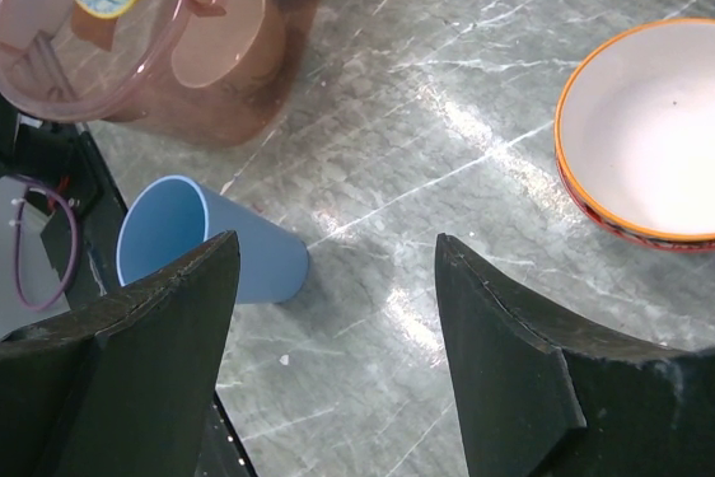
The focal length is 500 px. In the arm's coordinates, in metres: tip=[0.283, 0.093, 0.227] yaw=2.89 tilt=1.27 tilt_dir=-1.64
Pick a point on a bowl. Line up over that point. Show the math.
Bowl: at (652, 124)
Spot straight below the gripper: (512, 311)
Error right in the picture ≈ 0.097 m
Error up in the picture ≈ 0.096 m
Picture right, in the arm's axes = (cos(yaw), sin(yaw)) = (cos(2.89), sin(2.89)) = (-0.969, 0.249)
Picture up, in the arm's axes = (-sin(yaw), cos(yaw)) = (-0.249, -0.969)
Move = error right · picture right + error up · picture up = 0.097 · (-0.969, 0.249) + 0.096 · (-0.249, -0.969) = (-0.118, -0.069) m
New position = tip + move = (0.283, 0.093) + (-0.118, -0.069) = (0.165, 0.024) m
Distance to move = √((-0.118)² + (-0.069)²) = 0.137 m
Lined up already (within 0.02 m)? 0.137 ≥ 0.02, so no
